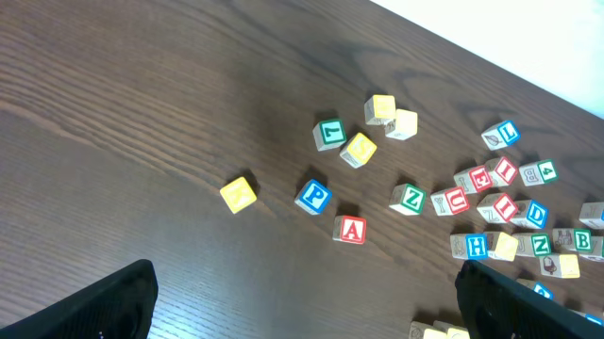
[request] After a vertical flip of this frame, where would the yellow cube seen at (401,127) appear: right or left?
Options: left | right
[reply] right
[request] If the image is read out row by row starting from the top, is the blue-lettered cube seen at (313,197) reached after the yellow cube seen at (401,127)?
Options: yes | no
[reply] yes
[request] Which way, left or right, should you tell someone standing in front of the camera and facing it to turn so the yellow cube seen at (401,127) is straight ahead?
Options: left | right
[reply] left
